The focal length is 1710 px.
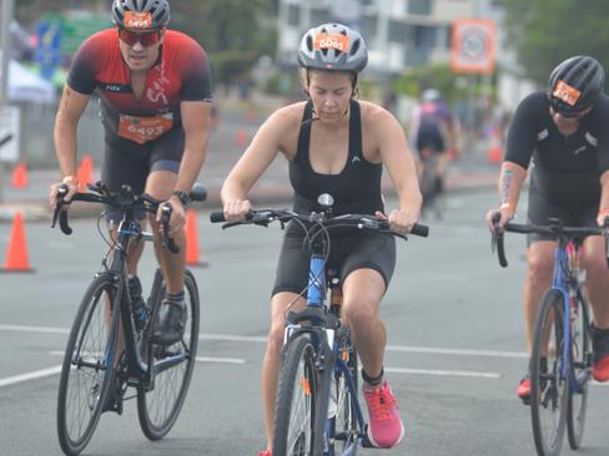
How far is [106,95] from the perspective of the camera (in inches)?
321

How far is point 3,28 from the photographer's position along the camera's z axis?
22.4 m

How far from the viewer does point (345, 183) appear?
683cm

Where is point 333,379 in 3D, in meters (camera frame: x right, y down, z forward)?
(0.11, 0.57, 6.46)

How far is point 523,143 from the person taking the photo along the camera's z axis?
337 inches

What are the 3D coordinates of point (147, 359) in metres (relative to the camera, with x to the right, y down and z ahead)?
(-0.73, 0.61, 7.94)

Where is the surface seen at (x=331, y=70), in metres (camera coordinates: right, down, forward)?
(0.10, -0.61, 6.63)

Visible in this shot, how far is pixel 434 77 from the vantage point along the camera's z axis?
79.4m

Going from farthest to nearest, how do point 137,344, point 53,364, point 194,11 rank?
1. point 194,11
2. point 53,364
3. point 137,344

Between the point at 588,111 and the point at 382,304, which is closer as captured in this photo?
the point at 588,111

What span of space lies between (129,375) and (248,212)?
5.18 ft

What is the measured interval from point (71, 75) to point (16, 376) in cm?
241

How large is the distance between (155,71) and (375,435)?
2.21 m

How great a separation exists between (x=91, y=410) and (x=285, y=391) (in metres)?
1.75

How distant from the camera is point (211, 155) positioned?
4754 centimetres

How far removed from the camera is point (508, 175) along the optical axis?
8.53 m

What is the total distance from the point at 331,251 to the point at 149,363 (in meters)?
1.46

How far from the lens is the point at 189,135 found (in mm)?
8015

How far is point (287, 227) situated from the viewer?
6.85 m

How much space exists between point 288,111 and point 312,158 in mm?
215

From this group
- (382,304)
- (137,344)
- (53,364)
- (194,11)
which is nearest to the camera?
(137,344)

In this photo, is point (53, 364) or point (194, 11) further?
point (194, 11)
